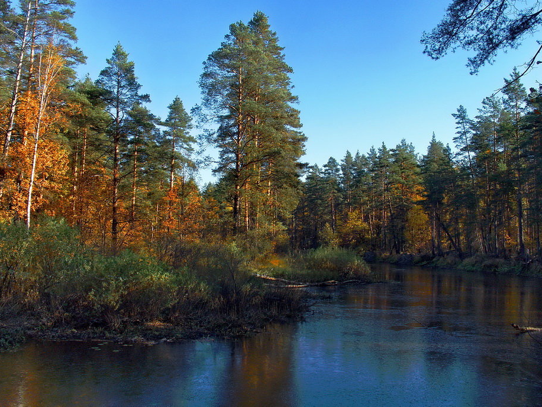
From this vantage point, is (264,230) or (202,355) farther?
(264,230)

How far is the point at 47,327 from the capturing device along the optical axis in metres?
9.43

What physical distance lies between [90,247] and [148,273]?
10.3ft

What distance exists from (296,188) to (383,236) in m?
35.8

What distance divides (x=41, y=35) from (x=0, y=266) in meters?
13.0

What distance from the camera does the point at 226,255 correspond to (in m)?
14.0

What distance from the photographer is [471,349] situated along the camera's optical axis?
356 inches

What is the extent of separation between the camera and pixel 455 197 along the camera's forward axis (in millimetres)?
41774

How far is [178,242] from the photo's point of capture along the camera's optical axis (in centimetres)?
1402

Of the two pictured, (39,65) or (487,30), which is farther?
(39,65)

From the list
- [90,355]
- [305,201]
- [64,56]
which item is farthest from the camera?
[305,201]

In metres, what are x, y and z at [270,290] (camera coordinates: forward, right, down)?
(13.49, -0.03, 2.85)

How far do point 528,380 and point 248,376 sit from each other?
471 centimetres

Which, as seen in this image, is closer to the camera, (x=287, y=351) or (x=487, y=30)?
(x=487, y=30)

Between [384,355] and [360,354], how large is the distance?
0.51 meters

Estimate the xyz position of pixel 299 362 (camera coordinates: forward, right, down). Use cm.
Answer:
(786, 54, 305)

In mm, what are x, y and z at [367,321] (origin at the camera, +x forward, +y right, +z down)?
(12354, 2904, 3571)

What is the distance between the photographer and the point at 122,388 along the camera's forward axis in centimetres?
619

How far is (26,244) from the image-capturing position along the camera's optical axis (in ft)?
34.8

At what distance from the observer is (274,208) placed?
26.5 metres

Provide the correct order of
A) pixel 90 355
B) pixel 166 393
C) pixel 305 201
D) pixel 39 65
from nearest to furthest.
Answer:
pixel 166 393 → pixel 90 355 → pixel 39 65 → pixel 305 201

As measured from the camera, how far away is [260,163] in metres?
26.2

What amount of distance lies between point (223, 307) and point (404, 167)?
174 ft
